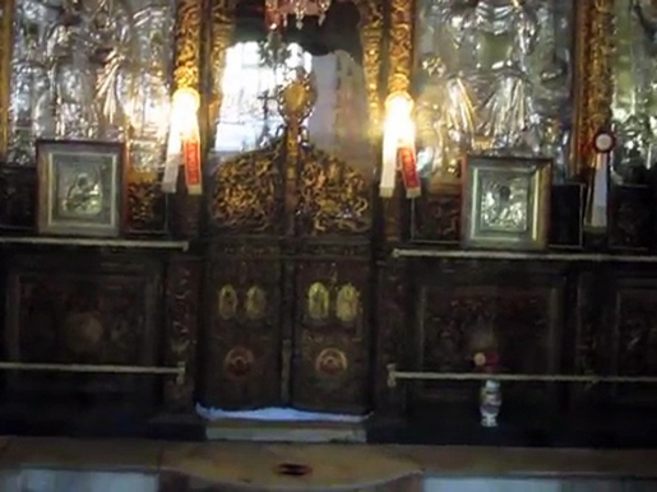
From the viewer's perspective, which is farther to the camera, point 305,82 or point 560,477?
point 305,82

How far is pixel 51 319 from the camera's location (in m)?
6.52

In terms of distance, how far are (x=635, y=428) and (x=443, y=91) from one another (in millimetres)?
2052

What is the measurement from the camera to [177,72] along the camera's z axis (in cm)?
644

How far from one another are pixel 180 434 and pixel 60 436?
593 millimetres

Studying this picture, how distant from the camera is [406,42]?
6533 mm

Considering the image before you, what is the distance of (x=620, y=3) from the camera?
678 cm

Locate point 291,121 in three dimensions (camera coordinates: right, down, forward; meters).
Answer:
(-0.20, -0.66, 6.56)

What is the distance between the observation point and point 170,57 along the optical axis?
6.55 m

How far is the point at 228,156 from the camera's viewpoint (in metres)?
6.68

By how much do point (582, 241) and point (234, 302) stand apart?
6.19 ft

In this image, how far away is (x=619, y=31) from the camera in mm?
6776

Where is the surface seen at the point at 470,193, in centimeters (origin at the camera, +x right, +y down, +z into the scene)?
(75, -28, 655)

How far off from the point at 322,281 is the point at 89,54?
1736mm

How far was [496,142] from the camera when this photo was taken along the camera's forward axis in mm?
6730

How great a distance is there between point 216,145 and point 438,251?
4.37 feet

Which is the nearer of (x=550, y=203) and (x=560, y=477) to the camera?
(x=560, y=477)

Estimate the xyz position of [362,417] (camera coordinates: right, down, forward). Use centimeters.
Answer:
(18, 91, 659)

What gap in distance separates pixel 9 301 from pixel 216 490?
1.88m

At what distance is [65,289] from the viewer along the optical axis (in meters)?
6.52
